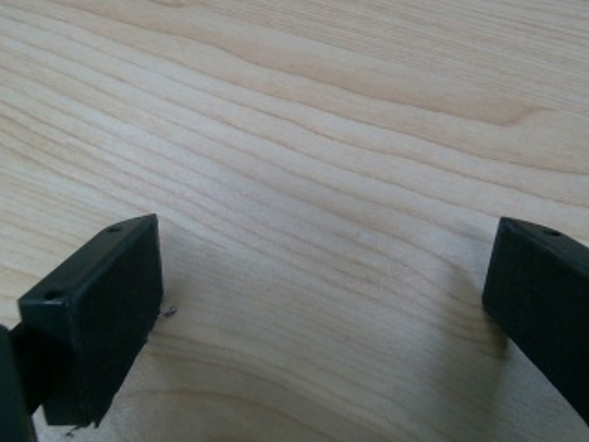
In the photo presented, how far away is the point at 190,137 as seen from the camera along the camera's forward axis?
0.125 m

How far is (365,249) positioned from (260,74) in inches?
2.81

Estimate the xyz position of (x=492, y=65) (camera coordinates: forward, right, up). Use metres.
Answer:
(0.140, 0.069, 0.054)

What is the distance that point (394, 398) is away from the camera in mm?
93

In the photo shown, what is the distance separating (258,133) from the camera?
126 mm

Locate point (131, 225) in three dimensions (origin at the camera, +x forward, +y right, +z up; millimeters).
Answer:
(83, -34, -1)

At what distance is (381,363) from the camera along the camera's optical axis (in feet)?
0.316

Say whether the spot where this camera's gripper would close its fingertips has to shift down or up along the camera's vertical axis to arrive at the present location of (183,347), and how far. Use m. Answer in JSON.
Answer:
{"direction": "down", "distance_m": 0.025}

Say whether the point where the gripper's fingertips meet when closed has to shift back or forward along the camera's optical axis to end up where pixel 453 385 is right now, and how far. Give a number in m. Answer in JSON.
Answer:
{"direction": "back", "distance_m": 0.018}

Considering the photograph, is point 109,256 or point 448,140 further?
point 448,140

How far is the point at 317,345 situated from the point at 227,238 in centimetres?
3.7

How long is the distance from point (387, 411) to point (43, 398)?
0.229 ft

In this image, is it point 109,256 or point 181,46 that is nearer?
point 109,256

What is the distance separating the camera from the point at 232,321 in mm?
100

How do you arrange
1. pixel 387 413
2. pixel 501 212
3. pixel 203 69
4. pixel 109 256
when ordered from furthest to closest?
pixel 203 69 → pixel 501 212 → pixel 387 413 → pixel 109 256

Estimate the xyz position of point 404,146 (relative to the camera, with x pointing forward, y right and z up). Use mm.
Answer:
(125, 34, 23)

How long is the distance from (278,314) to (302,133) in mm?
57

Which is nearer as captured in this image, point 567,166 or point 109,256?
point 109,256

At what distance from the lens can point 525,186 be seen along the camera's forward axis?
0.119m

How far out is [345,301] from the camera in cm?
10.3

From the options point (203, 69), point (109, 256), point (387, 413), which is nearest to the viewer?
point (109, 256)

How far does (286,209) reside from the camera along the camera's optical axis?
0.115 metres

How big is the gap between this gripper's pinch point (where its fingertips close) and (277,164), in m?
0.027

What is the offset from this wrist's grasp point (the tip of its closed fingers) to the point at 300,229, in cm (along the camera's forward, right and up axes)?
(-0.1, -0.4, 0.4)

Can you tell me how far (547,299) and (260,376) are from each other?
0.204 feet

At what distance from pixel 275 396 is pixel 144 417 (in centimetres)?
3.0

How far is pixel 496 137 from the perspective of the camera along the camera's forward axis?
0.415ft
